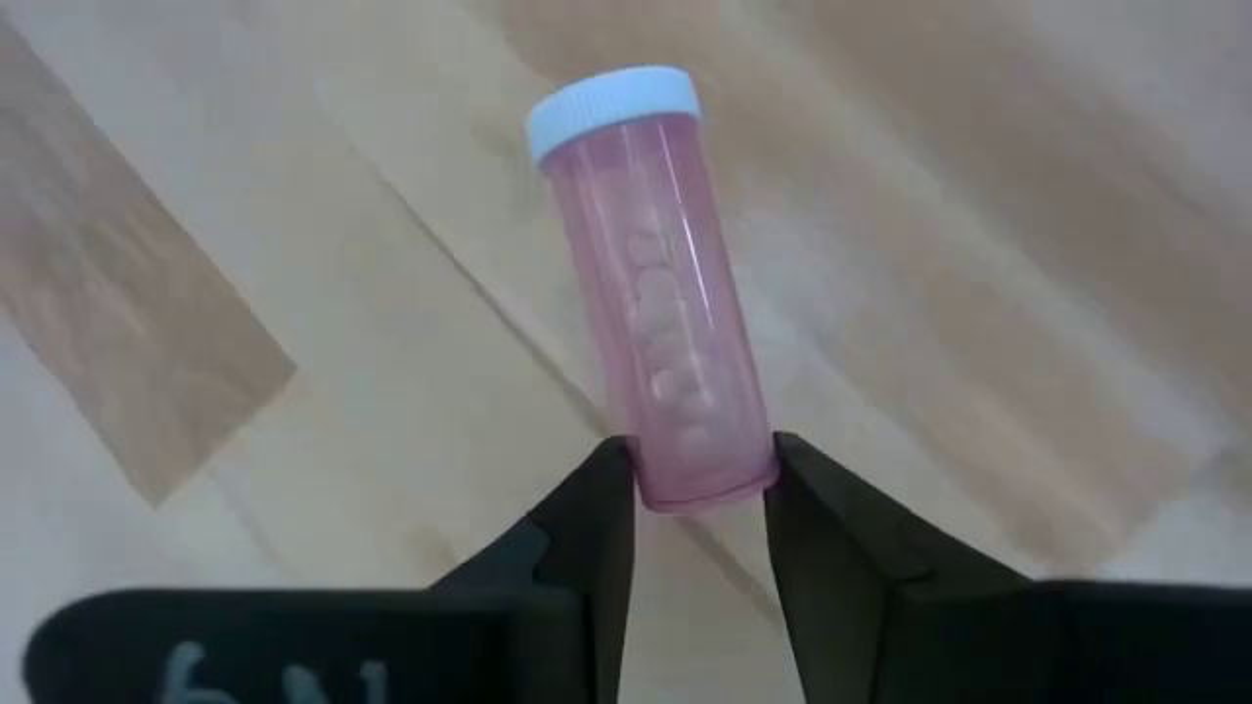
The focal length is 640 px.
how wide the pink bottle is? Roughly is fine. Use a full sentence.

The true width of the pink bottle is 0.02 metres.

Guess how far the pink bottle is from the lens. Roughly is fine. Use a full sentence.

From where the picture was taken, the pink bottle is about 0.10 metres away.

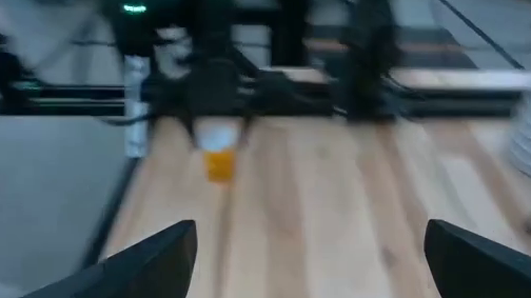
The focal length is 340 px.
how wide the orange bottle is? Roughly is fine. Use a full sentence.

The true width of the orange bottle is 0.04 metres.

Guess how far the orange bottle is from the lens. Roughly is fine. Use a full sentence.

From where the picture was taken, the orange bottle is about 0.45 metres away.

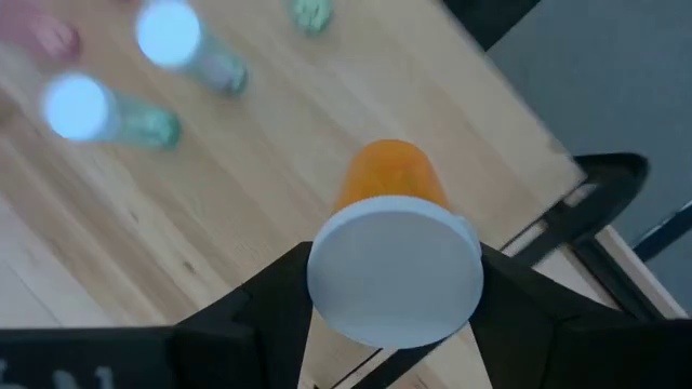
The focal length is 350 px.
how wide the white cap is? Roughly is fine. Use a full sentence.

The true width of the white cap is 0.04 metres.

Guess how far the white cap is from the lens. Roughly is fine. Use a full sentence.

From where the picture was taken, the white cap is about 0.09 metres away.

